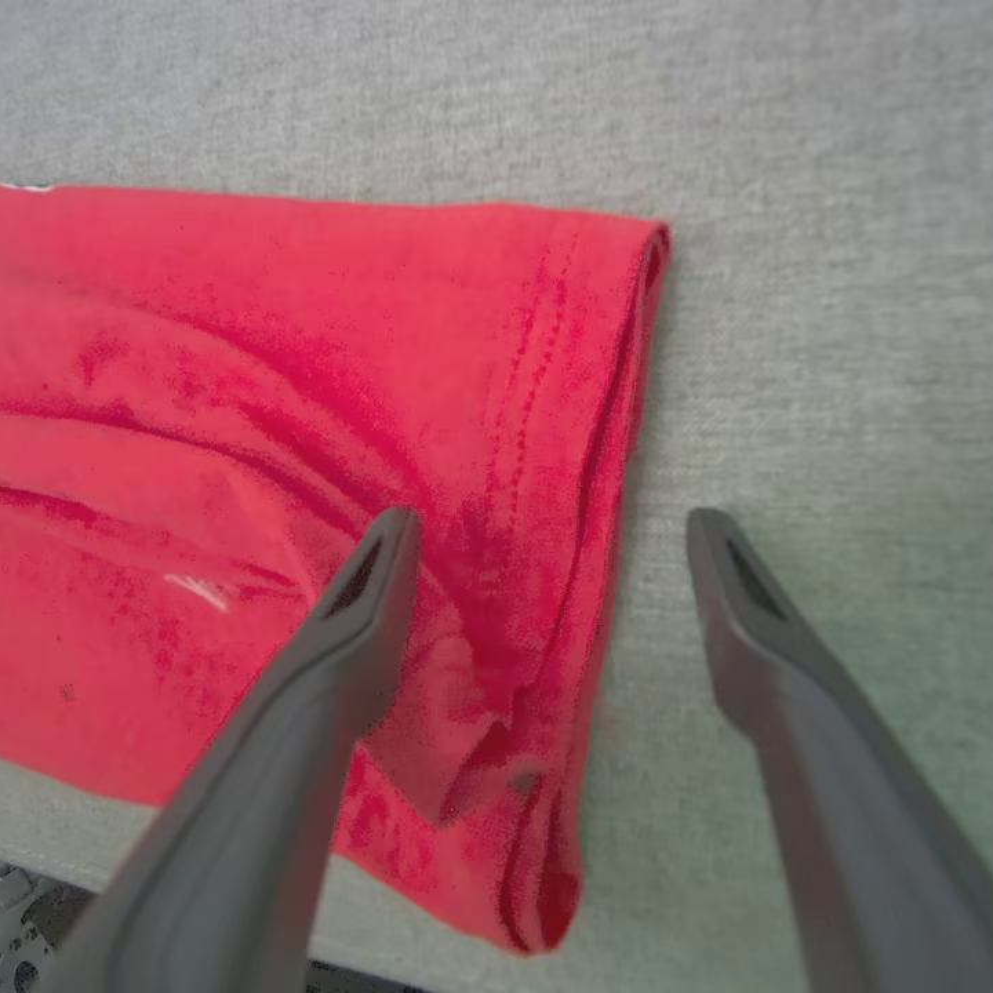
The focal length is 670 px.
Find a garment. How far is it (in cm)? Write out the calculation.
Location: (61, 408)
Opposite edges: (90, 789), (174, 193)
Apparent size = √((174 - 90)² + (789 - 193)²) = 602 px
Actual size ≈ 13.4 cm
Distance = focal length · actual size / apparent size = 670 · 13.4 / 602 = 14.9 cm
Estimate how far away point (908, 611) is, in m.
0.104
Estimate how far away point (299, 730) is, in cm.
6.8
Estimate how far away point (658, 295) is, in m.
0.112
